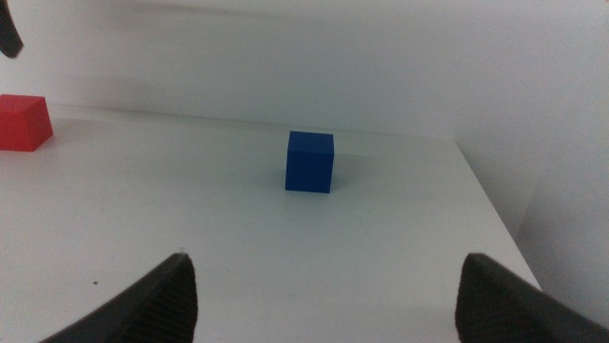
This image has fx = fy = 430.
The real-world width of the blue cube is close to 49 mm.
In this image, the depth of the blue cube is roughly 471 mm.
